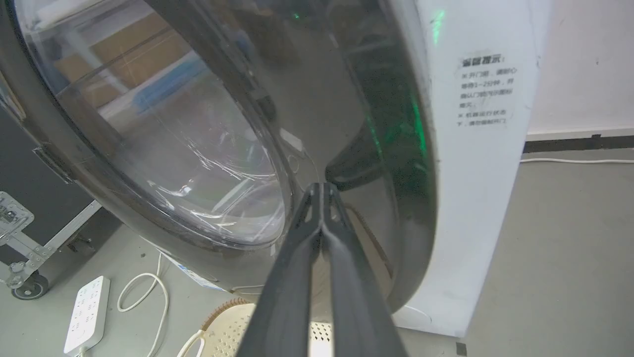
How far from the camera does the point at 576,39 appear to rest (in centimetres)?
50.2

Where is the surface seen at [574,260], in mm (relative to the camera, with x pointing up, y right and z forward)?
(-171, 524, 461)

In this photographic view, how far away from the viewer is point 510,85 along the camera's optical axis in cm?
14.1

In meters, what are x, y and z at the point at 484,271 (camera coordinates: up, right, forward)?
(-0.107, 0.190, 0.266)

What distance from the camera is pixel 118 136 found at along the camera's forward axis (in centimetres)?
31.3

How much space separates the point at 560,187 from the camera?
1.935 feet

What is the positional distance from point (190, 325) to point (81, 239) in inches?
26.54

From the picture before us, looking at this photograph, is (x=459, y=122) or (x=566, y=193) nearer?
(x=459, y=122)

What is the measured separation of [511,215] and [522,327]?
262 millimetres

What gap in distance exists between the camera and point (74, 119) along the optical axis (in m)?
0.286

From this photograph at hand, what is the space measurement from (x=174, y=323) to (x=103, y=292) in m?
0.339

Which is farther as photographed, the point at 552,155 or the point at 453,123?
the point at 552,155

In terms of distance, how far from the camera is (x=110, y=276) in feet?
2.689

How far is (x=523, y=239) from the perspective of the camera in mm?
525

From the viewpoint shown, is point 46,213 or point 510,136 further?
point 46,213

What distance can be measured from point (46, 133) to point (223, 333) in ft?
1.362

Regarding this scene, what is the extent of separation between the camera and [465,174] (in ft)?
0.623

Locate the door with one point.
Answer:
[357,99]
